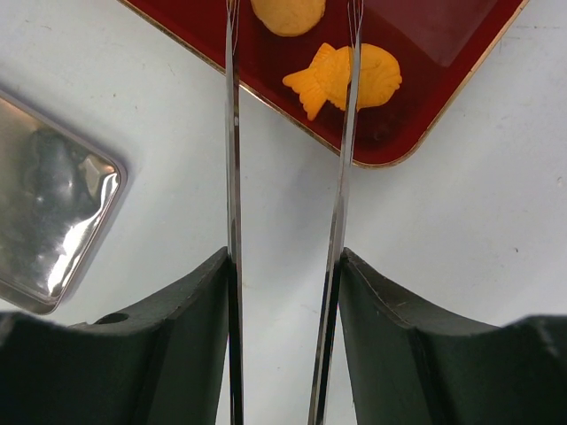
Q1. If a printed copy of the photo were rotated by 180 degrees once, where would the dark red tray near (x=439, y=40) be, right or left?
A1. left

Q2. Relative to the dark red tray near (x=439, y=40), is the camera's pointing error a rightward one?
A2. no

